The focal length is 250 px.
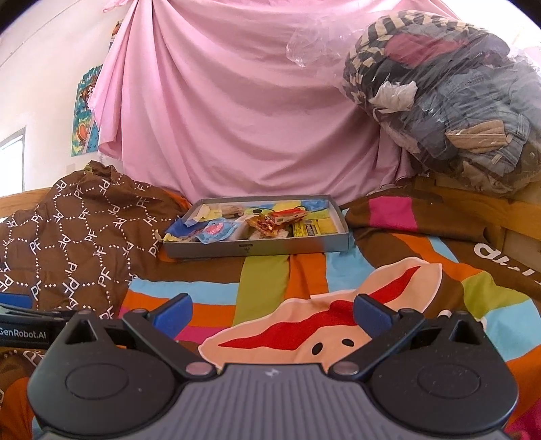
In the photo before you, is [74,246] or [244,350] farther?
[74,246]

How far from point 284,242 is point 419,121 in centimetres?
35.1

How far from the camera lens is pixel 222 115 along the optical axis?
0.63 m

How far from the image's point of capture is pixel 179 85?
2.037 feet

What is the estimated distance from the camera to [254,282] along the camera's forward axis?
38.7 centimetres

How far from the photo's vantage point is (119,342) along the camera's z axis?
7.4 cm

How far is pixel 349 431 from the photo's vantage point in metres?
0.04

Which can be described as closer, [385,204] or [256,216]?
[385,204]

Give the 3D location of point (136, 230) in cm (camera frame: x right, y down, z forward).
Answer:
(-27.8, -0.9, 45.6)

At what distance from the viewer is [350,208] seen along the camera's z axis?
49.2cm

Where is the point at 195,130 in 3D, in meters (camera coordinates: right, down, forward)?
(-0.217, -0.293, 0.638)

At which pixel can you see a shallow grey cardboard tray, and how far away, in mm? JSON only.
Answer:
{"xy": [256, 248], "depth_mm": 434}

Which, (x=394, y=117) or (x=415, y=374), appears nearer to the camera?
(x=415, y=374)

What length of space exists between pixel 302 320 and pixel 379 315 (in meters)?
0.24

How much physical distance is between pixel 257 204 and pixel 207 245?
9.79 inches

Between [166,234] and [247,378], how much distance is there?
1.550 feet

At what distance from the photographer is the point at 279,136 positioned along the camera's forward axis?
635mm

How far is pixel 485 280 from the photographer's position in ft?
0.64

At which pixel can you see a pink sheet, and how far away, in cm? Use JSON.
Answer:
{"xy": [243, 101], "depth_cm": 63.0}
